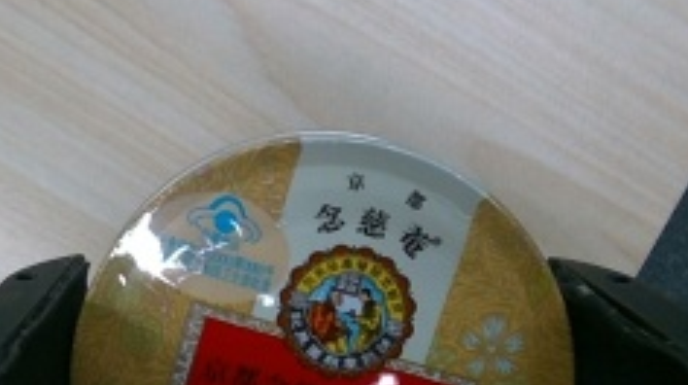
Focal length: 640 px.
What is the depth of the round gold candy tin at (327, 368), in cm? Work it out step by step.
Real size ~ 6.5 cm
Edges: (74, 368), (569, 368)
Apparent size = 569 - 74 = 495 px
Depth = focal length * real size / apparent size = 640 * 6.5 / 495 = 8.4 cm
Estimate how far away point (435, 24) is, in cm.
16.3
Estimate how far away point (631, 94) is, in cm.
16.7
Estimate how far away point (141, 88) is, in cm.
16.0
